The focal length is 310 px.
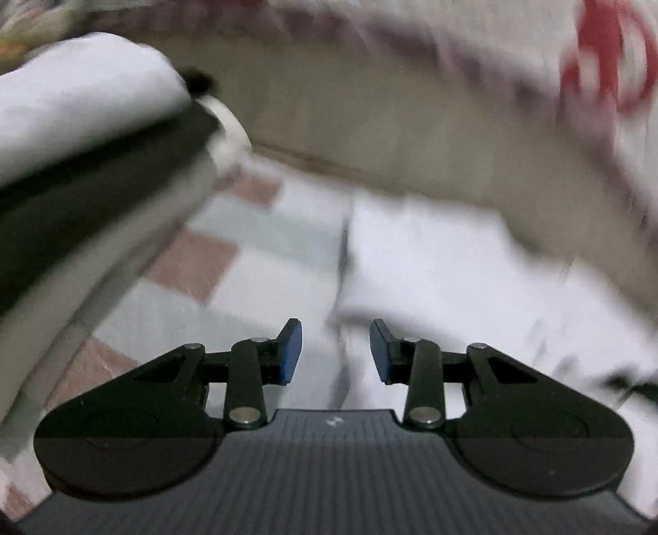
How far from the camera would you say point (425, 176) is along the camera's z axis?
0.379m

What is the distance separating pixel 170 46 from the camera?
12.74 inches

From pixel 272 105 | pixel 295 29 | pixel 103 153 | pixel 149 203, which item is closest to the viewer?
pixel 103 153

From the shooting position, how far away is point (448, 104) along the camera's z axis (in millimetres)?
314

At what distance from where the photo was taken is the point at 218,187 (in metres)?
0.300

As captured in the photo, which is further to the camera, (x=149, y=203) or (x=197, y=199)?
(x=197, y=199)

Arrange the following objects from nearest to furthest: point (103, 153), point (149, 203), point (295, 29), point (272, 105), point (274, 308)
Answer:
point (103, 153), point (149, 203), point (274, 308), point (295, 29), point (272, 105)

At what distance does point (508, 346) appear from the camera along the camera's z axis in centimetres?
28.2

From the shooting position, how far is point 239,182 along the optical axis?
32.7cm

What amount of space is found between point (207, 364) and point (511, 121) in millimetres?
381

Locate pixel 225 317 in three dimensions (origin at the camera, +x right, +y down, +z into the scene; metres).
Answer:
(-0.081, 0.041, 0.218)

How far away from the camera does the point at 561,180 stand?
0.323 meters

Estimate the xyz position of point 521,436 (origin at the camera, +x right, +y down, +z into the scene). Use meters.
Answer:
(0.039, 0.036, 0.049)

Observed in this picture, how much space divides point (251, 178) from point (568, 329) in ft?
1.505

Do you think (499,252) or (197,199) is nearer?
(197,199)

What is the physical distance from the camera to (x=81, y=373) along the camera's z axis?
143 mm

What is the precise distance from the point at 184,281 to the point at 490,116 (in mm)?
363

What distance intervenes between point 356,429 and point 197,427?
1.33 inches

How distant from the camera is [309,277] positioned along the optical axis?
0.886ft

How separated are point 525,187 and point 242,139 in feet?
1.172

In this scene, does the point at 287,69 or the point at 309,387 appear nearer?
the point at 309,387

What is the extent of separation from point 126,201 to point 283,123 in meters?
0.266

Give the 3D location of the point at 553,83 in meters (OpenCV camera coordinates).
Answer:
(0.254, -0.206, 0.250)
